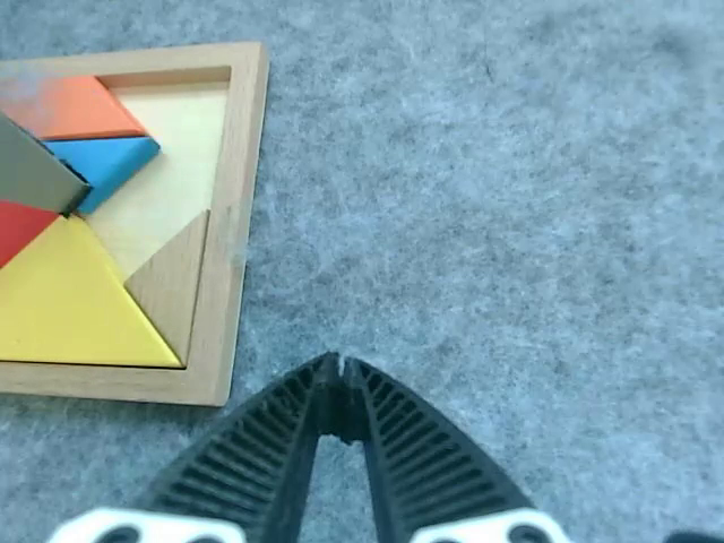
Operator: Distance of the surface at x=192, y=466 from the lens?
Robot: 9 cm
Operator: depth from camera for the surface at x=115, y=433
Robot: 15 cm
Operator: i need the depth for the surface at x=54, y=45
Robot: 20 cm
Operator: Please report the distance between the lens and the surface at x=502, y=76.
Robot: 16 cm
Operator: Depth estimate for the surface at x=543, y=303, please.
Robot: 14 cm
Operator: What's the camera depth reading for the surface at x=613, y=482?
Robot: 13 cm
